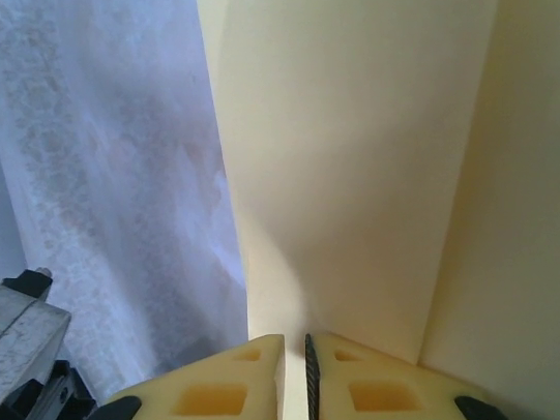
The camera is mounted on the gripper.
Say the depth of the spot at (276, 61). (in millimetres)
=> 83 millimetres
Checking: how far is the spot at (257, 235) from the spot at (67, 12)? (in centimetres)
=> 14 centimetres
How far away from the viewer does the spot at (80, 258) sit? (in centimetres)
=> 28 centimetres
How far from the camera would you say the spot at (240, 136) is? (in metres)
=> 0.10 metres
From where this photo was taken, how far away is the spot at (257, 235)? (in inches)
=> 4 inches
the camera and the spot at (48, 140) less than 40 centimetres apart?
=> yes
